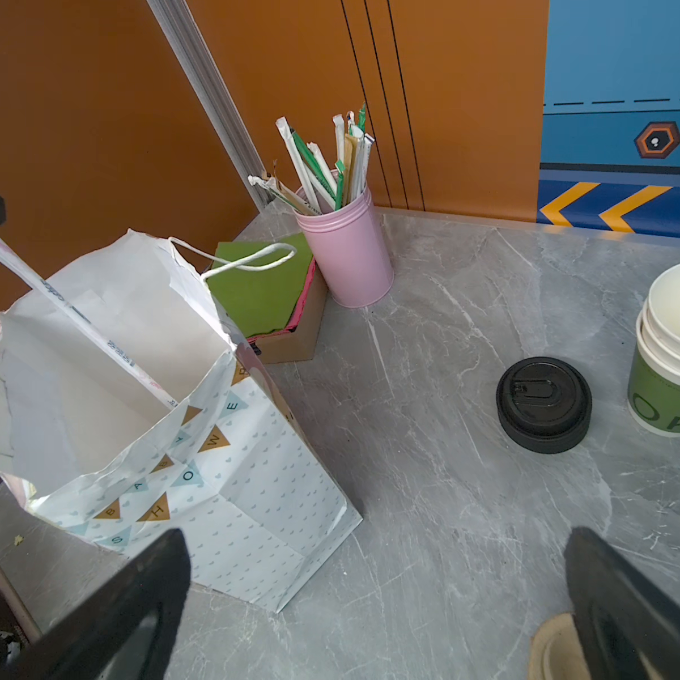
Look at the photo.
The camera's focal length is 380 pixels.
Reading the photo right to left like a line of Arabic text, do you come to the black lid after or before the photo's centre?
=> before
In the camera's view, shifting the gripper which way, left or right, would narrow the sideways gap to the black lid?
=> right
